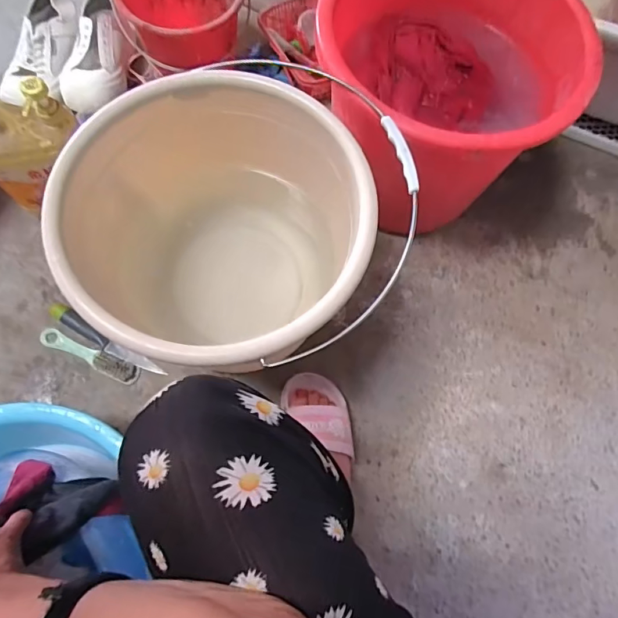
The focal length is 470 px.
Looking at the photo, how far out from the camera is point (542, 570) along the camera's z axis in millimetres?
655

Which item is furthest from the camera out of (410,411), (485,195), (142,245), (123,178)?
(485,195)

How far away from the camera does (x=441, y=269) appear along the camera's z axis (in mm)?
789

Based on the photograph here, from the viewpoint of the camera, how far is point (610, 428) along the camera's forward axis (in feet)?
2.342

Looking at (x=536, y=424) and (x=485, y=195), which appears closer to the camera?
(x=536, y=424)

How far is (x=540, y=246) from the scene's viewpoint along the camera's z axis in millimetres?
814

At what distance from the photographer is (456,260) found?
79.7cm

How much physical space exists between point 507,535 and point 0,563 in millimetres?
621

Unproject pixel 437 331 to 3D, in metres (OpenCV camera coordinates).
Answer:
(0.209, 0.037, 0.753)

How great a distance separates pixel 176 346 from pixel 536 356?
581 millimetres

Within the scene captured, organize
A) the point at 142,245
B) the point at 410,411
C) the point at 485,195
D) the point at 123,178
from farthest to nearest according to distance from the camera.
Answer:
the point at 485,195
the point at 410,411
the point at 142,245
the point at 123,178

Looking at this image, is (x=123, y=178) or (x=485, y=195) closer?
(x=123, y=178)

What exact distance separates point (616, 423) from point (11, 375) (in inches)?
36.53

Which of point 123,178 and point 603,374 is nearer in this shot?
point 123,178

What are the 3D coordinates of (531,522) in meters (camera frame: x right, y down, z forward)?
(0.324, 0.311, 0.672)

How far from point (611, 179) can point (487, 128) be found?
15.37 inches

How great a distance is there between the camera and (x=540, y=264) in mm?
800

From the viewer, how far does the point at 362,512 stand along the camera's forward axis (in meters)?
0.662

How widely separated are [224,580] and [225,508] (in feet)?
0.128

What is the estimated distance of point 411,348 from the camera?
29.04 inches

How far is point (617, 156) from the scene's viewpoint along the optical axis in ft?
2.865

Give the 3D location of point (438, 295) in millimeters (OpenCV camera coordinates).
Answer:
(216, -22, 774)

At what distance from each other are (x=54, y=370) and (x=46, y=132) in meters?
0.338
